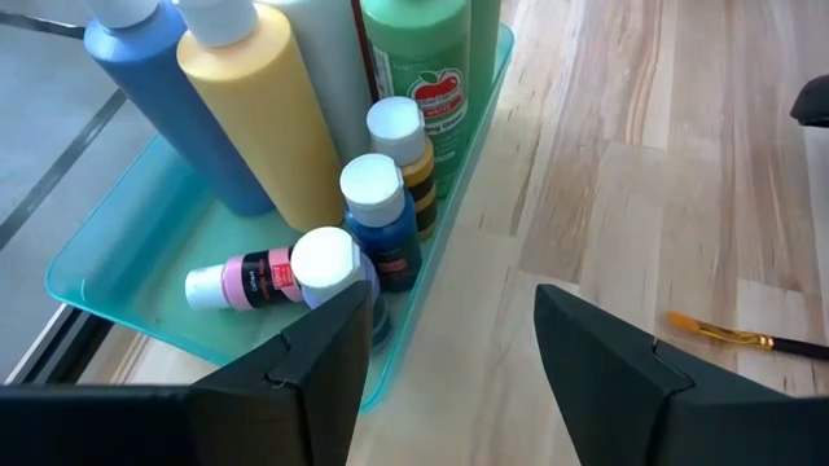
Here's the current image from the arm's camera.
(1) From the camera's view, a person staring at the pink-labelled bottle at pixel (251, 282) hears 'look at the blue bottle at pixel (381, 221)'. Which way do they turn, left or right?
Solution: right
(2) Reading the picture like a line of English text, which of the pink-labelled bottle at pixel (251, 282) or the blue bottle at pixel (381, 221) would you reach first?
Solution: the pink-labelled bottle
